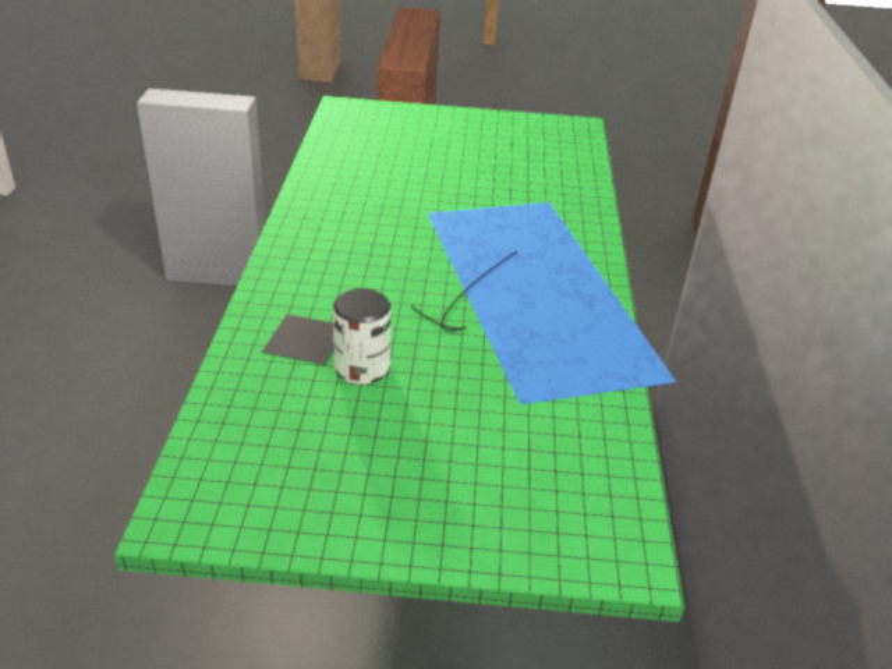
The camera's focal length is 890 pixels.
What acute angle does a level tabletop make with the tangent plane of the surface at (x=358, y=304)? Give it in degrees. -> 0 degrees
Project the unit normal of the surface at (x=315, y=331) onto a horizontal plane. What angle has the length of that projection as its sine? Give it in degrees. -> 0 degrees
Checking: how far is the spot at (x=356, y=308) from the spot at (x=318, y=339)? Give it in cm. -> 14.2 cm
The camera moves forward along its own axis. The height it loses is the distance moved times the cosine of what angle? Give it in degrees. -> 53 degrees
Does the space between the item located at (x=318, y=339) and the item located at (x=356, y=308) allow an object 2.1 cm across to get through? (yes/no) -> no
